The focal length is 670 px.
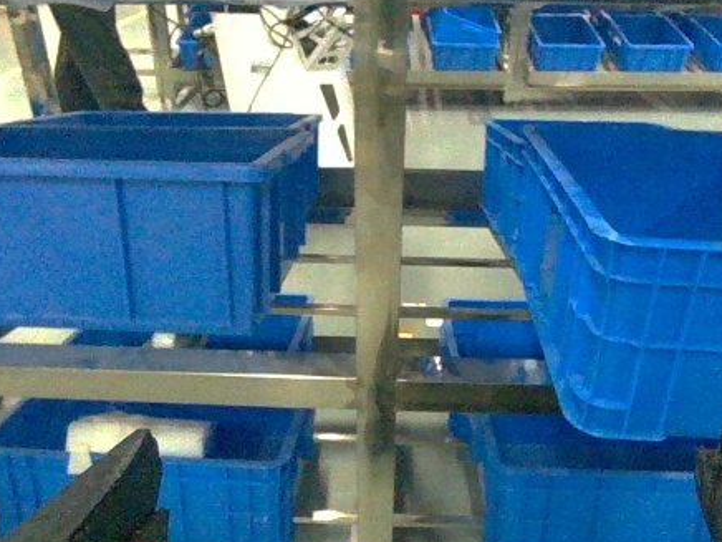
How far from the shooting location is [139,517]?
3.58 inches

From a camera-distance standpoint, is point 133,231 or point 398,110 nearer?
point 398,110

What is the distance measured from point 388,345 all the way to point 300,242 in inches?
14.11

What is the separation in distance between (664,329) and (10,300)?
59.9cm

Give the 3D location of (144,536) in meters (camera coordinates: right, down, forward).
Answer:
(-0.031, 0.038, 0.095)

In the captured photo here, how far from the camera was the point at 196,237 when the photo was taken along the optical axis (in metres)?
0.64

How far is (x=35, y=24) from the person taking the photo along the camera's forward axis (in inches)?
45.94

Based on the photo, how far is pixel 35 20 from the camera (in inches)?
45.79

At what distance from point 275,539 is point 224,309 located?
401 millimetres

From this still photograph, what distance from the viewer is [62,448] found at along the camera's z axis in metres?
1.00

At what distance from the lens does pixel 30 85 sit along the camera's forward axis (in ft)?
4.03

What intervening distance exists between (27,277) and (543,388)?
505 millimetres

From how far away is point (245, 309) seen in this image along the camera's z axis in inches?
26.09

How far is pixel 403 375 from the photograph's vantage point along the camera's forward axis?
624mm

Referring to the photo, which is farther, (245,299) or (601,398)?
(245,299)

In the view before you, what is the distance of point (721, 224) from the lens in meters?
0.85

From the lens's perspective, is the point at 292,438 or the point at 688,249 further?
the point at 292,438

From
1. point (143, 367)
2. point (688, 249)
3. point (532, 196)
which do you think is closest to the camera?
point (688, 249)

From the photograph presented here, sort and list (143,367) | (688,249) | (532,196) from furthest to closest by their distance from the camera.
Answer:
(532,196)
(143,367)
(688,249)

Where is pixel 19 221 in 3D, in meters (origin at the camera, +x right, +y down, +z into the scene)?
(-0.323, -0.047, 0.645)

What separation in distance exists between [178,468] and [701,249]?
686mm

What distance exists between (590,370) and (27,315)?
53.8cm

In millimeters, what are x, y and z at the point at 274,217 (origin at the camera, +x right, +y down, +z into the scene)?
(-92, -56, 719)
